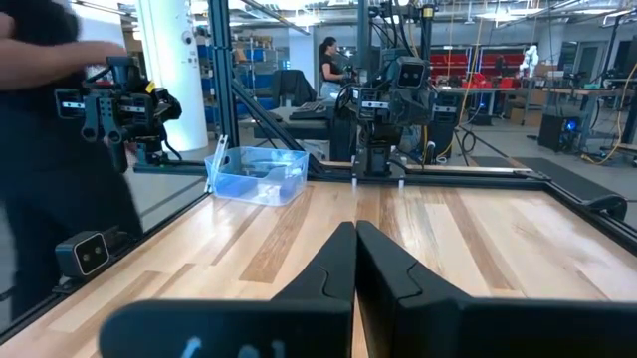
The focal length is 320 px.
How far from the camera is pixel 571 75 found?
14.334 feet

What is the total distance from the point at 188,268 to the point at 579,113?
5328 millimetres

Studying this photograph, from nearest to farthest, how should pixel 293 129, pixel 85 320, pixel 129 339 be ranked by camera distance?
pixel 129 339 → pixel 85 320 → pixel 293 129

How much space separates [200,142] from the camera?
4.031 metres

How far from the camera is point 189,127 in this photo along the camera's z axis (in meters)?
3.892

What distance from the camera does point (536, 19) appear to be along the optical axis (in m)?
4.428

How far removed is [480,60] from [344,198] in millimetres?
4876

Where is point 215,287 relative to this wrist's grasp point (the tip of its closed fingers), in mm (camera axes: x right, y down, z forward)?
(-144, 114, 290)

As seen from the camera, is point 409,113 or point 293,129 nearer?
point 409,113

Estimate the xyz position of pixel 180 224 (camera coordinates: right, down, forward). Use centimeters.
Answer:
(-25.0, 7.7, 56.8)

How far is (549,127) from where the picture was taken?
4.475m

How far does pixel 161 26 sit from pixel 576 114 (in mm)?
5273

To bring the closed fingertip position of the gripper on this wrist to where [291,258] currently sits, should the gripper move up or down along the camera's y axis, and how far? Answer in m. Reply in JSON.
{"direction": "down", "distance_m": 0.092}

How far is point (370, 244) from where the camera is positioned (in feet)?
0.283

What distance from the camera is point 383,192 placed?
71.0 cm

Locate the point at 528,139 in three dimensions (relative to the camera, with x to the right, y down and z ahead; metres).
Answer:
(3.126, -0.620, 4.923)

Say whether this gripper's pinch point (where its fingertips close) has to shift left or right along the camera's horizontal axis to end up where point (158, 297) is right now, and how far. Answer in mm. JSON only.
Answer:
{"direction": "left", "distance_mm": 205}

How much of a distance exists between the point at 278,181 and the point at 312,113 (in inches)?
27.27

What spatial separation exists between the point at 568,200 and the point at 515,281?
1.111 ft

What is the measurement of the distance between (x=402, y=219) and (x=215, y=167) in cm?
42.2

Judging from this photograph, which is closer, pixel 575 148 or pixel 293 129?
pixel 293 129

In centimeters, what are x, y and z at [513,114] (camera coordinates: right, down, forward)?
(284.9, -98.3, 484.3)

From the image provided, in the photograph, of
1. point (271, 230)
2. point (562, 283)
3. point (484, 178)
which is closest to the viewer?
point (562, 283)

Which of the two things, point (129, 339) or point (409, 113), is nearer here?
point (129, 339)

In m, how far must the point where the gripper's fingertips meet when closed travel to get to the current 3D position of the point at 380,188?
0.633

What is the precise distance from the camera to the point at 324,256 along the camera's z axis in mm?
78

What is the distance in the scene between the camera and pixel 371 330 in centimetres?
7.9
